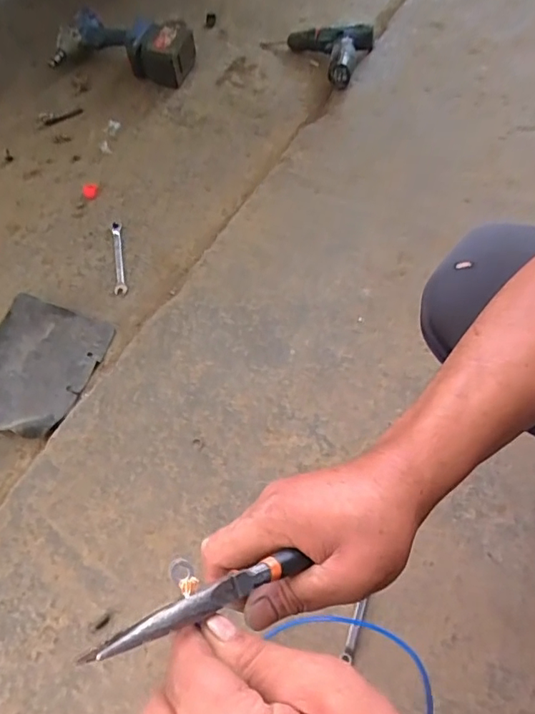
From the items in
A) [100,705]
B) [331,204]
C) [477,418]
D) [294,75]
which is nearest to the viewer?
[477,418]

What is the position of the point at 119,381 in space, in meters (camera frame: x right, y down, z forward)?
(-0.216, 0.036, 0.744)

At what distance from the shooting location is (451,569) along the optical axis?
0.601 metres

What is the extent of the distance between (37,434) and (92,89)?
2.351 feet

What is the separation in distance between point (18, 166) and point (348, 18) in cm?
83.3

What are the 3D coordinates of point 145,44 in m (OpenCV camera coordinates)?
(-0.243, -0.623, 1.016)

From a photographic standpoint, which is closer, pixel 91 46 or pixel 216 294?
pixel 216 294

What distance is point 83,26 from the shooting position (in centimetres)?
108.4

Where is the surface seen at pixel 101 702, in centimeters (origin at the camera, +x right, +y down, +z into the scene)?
(-18.0, 37.6, 55.4)

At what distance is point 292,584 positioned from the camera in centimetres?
28.0

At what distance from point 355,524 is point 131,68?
106.9cm

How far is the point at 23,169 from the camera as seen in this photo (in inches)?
38.60

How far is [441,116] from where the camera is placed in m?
0.911

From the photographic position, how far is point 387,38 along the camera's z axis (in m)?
1.037

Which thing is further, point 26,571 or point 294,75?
point 294,75

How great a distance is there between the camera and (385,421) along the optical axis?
687mm

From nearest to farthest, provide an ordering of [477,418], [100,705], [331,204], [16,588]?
1. [477,418]
2. [100,705]
3. [16,588]
4. [331,204]

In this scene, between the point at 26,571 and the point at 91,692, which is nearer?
the point at 91,692

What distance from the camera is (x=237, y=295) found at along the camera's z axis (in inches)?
31.89

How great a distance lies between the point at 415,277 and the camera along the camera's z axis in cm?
80.2

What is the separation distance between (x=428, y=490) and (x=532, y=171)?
0.839 metres

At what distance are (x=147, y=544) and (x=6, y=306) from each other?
1.547 feet

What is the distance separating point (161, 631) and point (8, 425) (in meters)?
0.613
